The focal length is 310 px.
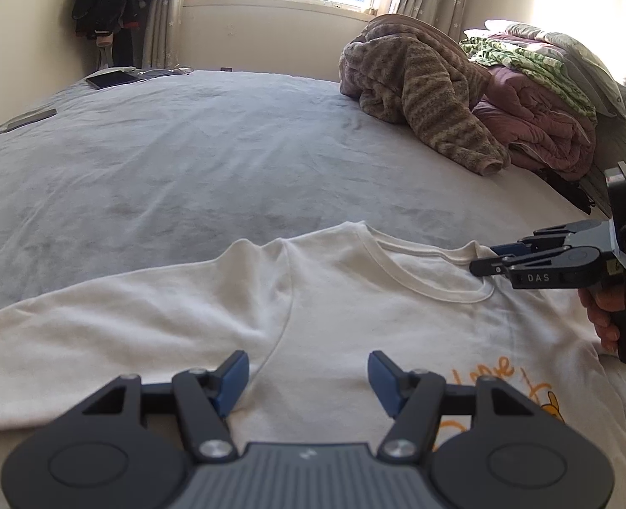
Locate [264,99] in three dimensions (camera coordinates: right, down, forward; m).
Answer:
(-0.116, -0.386, 0.708)

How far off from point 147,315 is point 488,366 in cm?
23.6

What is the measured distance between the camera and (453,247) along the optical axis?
316mm

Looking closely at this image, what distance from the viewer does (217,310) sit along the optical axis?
0.193 metres

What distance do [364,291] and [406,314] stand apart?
0.035 metres

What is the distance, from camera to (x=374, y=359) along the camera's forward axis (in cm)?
12.9

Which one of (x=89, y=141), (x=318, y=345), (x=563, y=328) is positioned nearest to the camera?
(x=318, y=345)

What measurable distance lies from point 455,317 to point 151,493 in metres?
0.234

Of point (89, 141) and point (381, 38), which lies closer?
point (89, 141)

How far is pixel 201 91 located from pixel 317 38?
1.666 meters

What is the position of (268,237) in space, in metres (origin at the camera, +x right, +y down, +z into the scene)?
(-0.038, -0.015, 0.268)

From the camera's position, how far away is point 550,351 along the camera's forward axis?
0.215 metres

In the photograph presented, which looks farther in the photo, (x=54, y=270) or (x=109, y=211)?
(x=109, y=211)

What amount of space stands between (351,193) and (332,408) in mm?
261

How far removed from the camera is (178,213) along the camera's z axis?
272mm

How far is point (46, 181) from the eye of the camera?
11.59 inches

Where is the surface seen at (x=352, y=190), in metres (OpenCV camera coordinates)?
(0.048, -0.076, 0.371)

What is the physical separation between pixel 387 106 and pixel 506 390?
76.2 centimetres

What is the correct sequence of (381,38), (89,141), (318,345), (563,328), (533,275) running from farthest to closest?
(381,38)
(89,141)
(563,328)
(533,275)
(318,345)

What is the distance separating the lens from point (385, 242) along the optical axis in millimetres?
287

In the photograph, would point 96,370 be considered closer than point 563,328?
Yes

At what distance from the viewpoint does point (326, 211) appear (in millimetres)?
318

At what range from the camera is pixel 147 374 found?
0.470 ft
